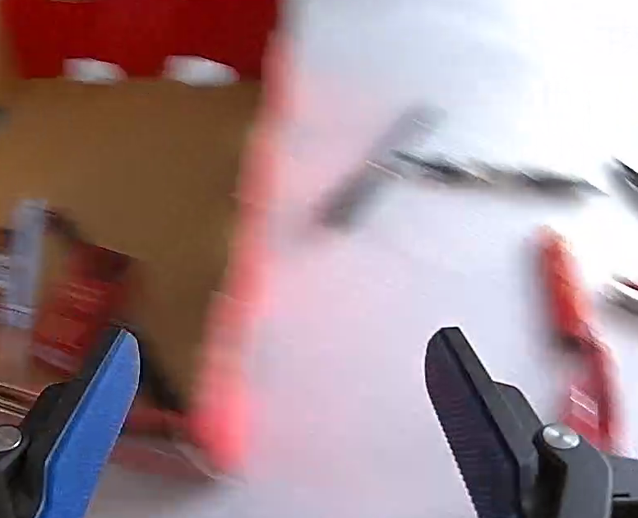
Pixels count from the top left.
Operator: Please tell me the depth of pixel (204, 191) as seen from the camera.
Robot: roughly 29.8 cm
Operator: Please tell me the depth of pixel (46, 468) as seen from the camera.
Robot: roughly 6.7 cm
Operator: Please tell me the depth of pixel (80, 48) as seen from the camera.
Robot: roughly 33.6 cm
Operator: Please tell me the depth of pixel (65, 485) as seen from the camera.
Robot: roughly 7.0 cm
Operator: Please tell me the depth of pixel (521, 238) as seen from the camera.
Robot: roughly 29.1 cm
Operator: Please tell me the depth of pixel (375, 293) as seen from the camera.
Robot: roughly 26.6 cm
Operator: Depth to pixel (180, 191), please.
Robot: roughly 29.7 cm
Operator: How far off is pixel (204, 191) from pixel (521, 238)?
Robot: roughly 19.6 cm
